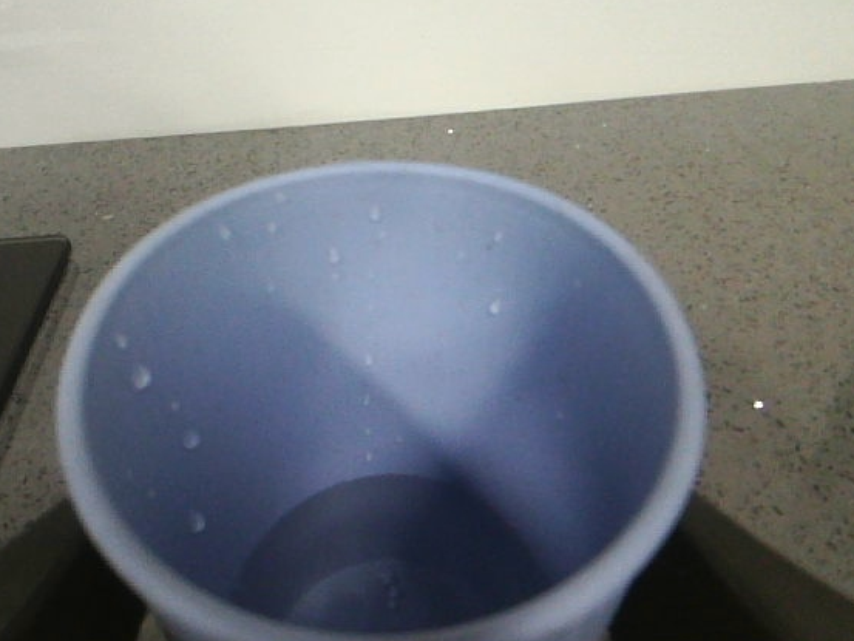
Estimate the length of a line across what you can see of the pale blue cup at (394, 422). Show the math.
True span ≈ 6.7 cm
Opposite edges: (59, 422), (703, 422)
Span in the image = 703 − 59 = 644 px
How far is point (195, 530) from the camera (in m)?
0.110
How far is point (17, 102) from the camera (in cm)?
37.6
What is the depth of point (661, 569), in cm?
8.9
